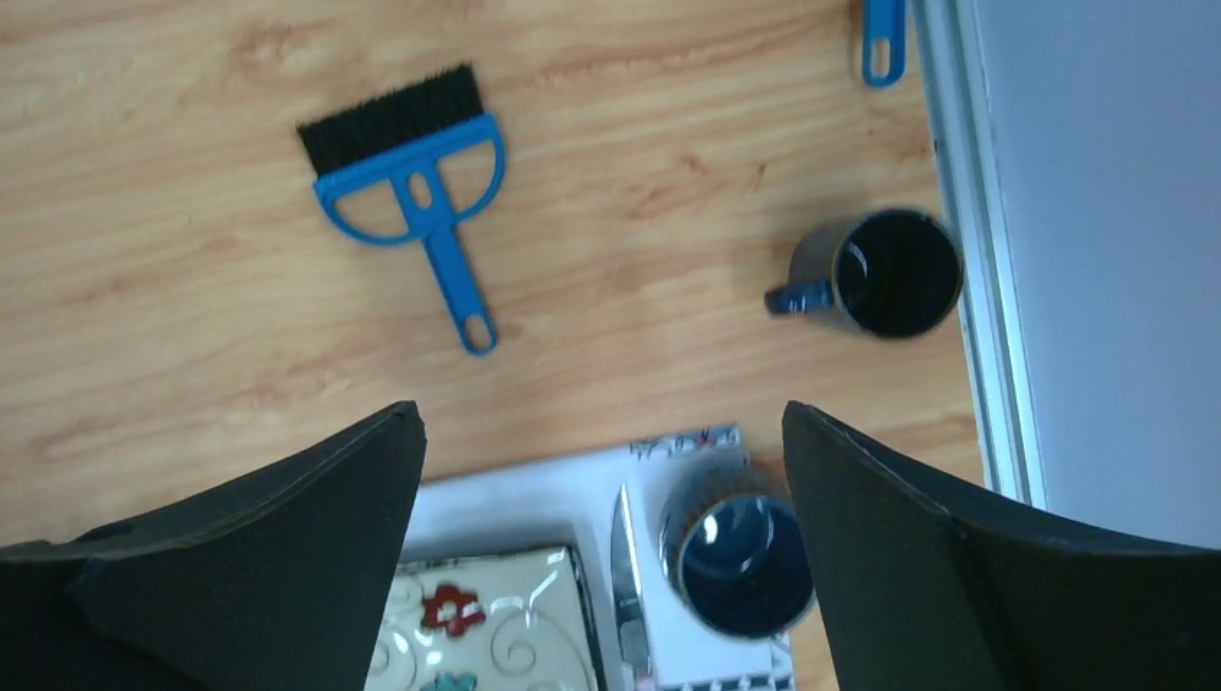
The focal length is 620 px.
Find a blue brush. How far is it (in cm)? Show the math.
Location: (383, 143)
Endpoints: (383, 97), (480, 354)
Apparent span = sqrt((480 - 383)^2 + (354 - 97)^2) = 275 px
True span ≈ 15.3 cm
Distance = focal length * true span / apparent span = 620 * 15.3 / 275 = 34.5 cm
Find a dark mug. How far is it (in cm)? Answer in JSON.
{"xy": [876, 269], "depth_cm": 34.0}
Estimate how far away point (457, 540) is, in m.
0.36
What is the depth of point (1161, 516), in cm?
32.8
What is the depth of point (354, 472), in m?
0.11
